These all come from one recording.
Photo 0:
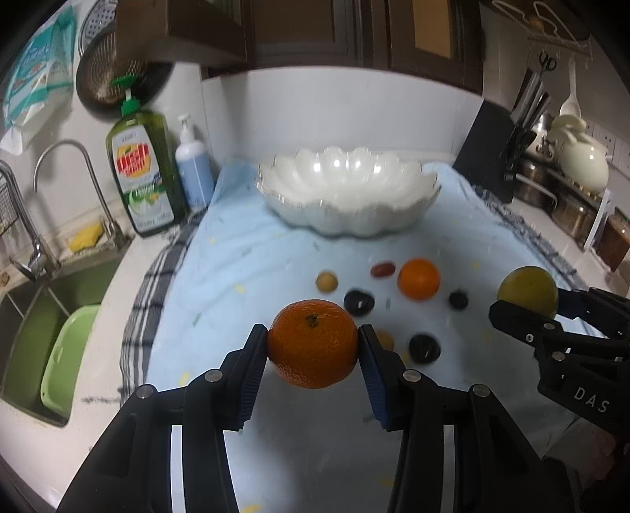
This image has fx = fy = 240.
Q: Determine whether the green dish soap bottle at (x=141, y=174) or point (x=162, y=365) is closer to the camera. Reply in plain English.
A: That's point (x=162, y=365).
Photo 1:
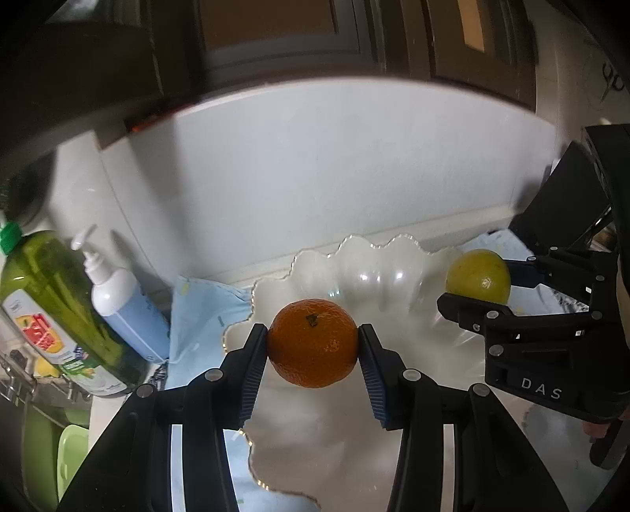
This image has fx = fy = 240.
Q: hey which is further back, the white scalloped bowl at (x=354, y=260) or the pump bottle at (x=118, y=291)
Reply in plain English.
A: The white scalloped bowl lies farther out.
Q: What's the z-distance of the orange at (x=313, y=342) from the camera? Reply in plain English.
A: That's 9.9cm.
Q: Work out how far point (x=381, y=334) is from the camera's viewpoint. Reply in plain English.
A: Maybe 24.5cm.
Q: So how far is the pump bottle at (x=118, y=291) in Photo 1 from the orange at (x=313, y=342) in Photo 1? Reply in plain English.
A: Best guess: 20.7cm.
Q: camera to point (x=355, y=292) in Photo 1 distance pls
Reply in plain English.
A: Maybe 27.5cm.
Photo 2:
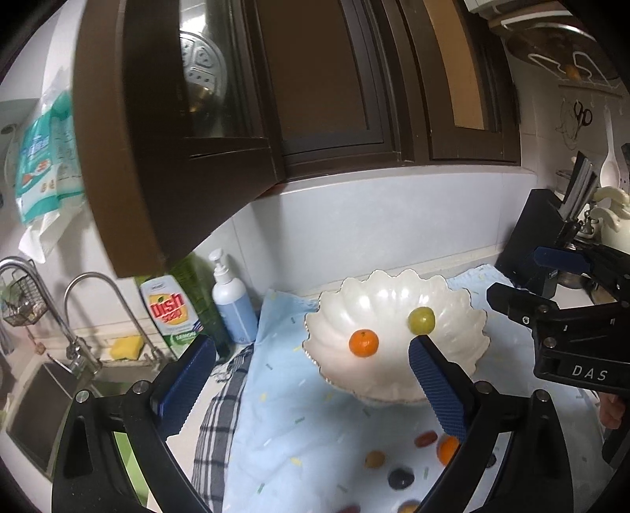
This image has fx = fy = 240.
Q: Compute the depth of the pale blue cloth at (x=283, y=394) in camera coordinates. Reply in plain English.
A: Roughly 32.1cm.
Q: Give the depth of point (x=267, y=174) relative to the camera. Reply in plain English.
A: Somewhere near 31.3cm.
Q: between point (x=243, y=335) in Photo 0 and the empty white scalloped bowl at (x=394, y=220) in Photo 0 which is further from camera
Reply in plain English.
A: Looks like the empty white scalloped bowl at (x=394, y=220) in Photo 0.
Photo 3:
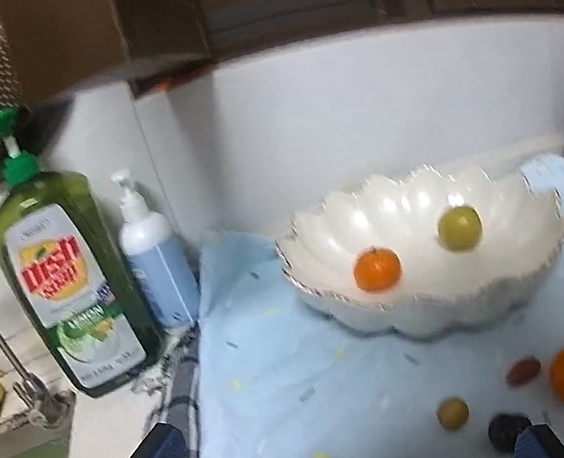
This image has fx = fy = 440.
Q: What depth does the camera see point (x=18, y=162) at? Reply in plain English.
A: 34.9cm from the camera.
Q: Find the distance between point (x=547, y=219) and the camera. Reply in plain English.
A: Approximately 37.0cm.
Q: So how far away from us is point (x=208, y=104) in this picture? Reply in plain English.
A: 46.4cm from the camera.
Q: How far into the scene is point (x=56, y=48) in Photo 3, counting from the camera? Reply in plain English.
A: 17.1cm, roughly.
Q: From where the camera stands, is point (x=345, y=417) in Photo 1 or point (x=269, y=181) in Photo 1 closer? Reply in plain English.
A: Going with point (x=345, y=417) in Photo 1.
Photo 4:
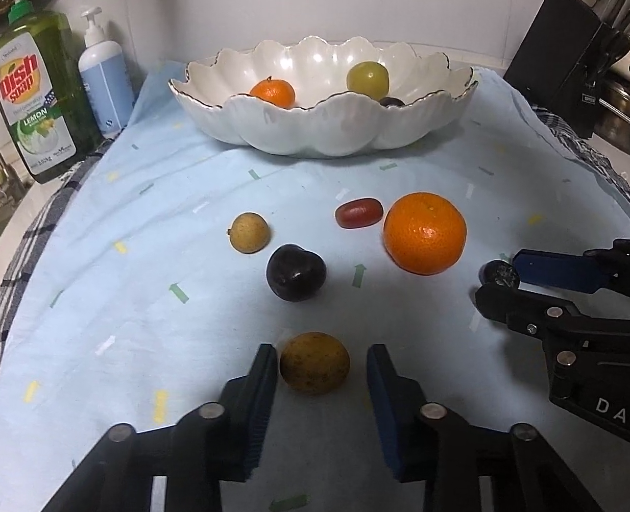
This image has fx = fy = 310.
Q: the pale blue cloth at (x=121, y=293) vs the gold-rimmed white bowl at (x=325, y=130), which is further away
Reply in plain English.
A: The gold-rimmed white bowl, by depth.
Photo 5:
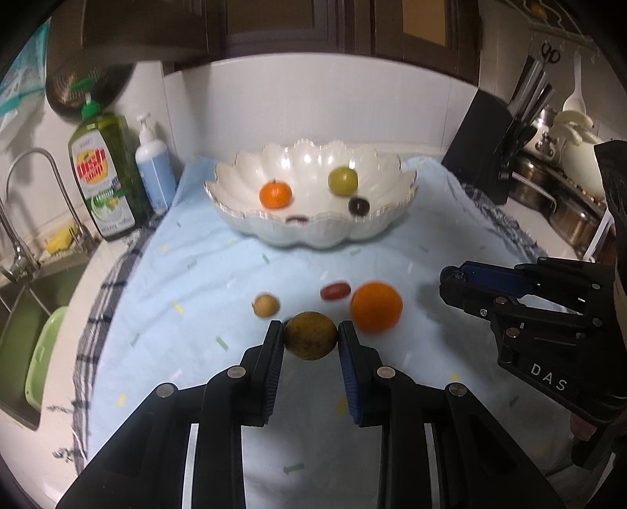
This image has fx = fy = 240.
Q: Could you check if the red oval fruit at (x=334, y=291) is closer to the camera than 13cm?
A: no
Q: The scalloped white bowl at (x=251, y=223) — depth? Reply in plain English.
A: Estimated at 23.1cm.
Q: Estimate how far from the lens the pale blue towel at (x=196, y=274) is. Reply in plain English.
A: Close to 25.0cm.
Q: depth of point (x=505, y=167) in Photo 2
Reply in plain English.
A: The depth is 43.1cm.
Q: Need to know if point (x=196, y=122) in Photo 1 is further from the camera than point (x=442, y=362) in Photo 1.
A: no
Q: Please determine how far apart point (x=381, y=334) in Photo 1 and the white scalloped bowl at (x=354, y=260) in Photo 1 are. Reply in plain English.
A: Estimated: 9.0cm.
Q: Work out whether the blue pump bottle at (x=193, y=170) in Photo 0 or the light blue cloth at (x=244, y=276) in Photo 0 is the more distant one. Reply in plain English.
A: The blue pump bottle is further away.
